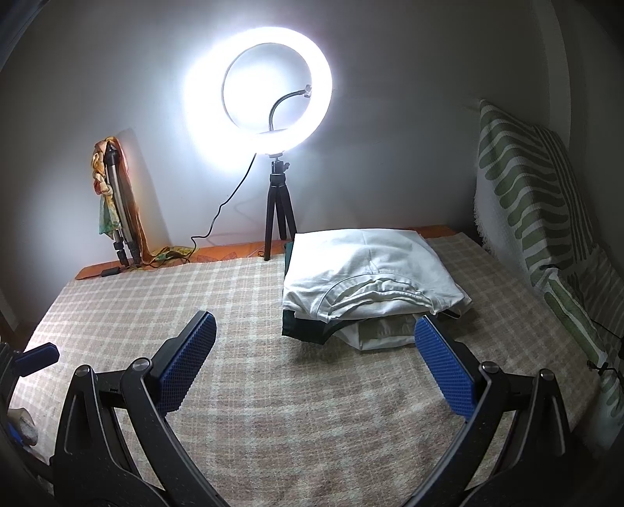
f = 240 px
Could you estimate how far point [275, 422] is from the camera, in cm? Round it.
about 22cm
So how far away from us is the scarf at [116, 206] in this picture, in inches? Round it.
about 17in
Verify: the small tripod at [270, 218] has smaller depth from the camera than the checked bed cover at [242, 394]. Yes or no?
no
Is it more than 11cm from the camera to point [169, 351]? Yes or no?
no
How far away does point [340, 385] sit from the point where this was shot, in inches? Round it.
about 10in
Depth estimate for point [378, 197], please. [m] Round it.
about 0.60m
